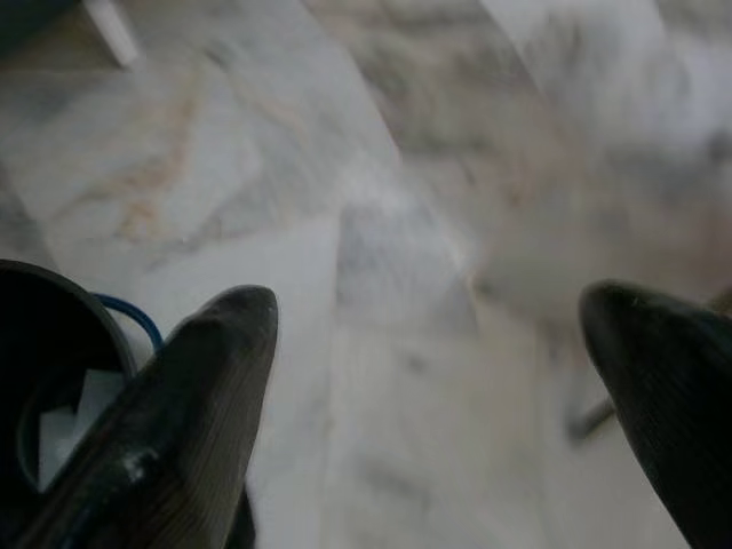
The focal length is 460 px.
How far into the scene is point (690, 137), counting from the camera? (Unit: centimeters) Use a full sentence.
The distance from the camera to point (690, 137) is 92 cm.
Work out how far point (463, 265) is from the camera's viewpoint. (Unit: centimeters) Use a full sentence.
The camera sees point (463, 265) at a depth of 79 cm.
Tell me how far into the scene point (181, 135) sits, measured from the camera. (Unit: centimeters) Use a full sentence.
Point (181, 135) is at a depth of 82 cm.
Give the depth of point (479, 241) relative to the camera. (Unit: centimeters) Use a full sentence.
The z-distance from the camera to point (479, 241) is 81 cm.
